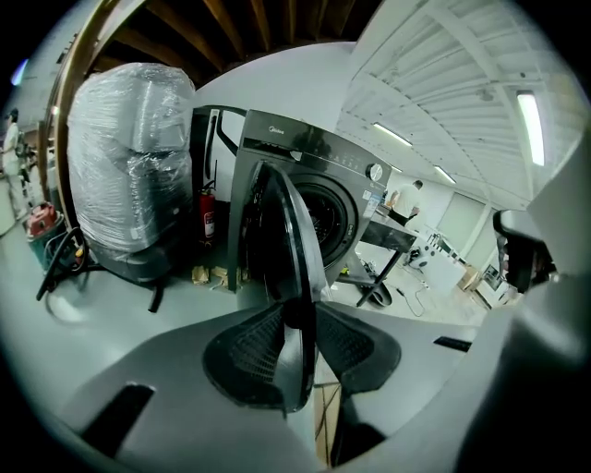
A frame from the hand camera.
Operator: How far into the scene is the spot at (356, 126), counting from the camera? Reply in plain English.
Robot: 352.9 centimetres from the camera.
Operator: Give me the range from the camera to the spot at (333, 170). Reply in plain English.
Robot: Roughly 44.2 centimetres.
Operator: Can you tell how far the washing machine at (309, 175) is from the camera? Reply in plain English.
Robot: I'd estimate 44.3 centimetres.
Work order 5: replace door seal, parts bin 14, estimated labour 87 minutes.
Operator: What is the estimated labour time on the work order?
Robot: 87 minutes
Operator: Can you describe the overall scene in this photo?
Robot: A wide fisheye view shows a workshop-like room with a dark front-loading appliance whose round door is open. To its left are a red fire extinguisher and a tall stack wrapped in clear plastic, while a person and cluttered work surfaces appear in the background on the right. The ceiling has bright strip lights and part of it shows dark wooden beams.
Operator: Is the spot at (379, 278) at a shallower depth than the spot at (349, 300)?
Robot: Yes.
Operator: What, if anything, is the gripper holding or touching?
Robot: The gripper's dark fingers appear to be at the edge of the appliance's open door.
